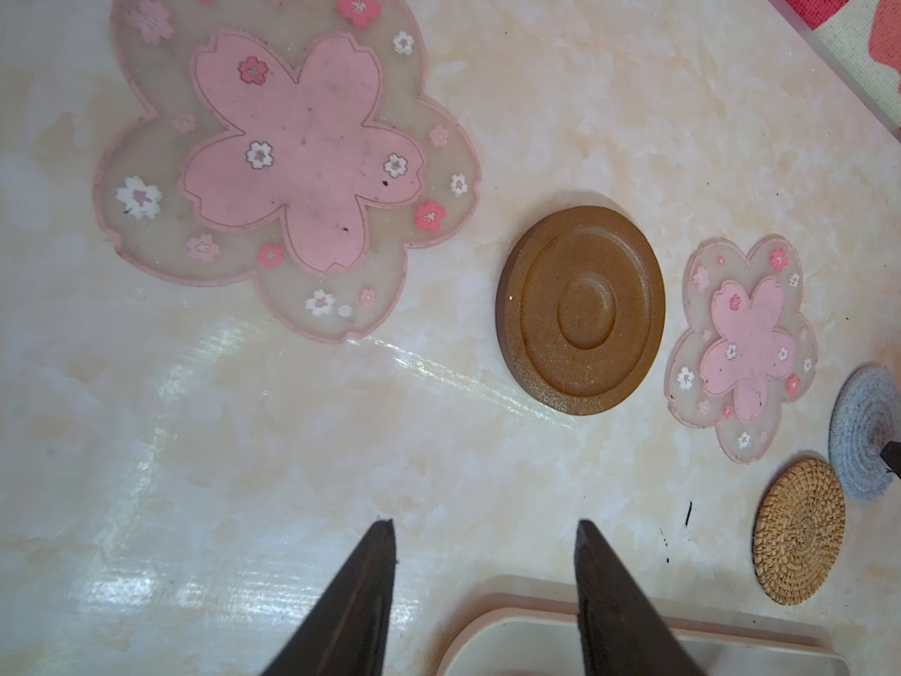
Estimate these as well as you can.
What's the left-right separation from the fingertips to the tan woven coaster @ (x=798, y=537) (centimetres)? Approximately 25.0 cm right.
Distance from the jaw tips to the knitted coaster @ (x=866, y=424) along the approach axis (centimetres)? Still 20.2 cm.
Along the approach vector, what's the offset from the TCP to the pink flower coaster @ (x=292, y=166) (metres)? Approx. 0.124 m.
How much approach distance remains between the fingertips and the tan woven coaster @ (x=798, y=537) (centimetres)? Still 14.5 cm.
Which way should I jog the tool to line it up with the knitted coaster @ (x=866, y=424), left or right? It's right for the knitted coaster @ (x=866, y=424).
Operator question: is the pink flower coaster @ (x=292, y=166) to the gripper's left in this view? Yes
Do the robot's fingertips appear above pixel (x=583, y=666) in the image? Yes.
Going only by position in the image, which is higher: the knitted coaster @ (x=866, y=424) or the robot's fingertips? In the image, the knitted coaster @ (x=866, y=424) appears higher than the robot's fingertips.
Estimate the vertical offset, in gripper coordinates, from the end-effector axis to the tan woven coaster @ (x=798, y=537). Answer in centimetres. Move 20.8 cm down.
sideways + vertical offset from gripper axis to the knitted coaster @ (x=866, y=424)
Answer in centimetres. It's 33.0 cm right and 15.2 cm down in the gripper's frame.
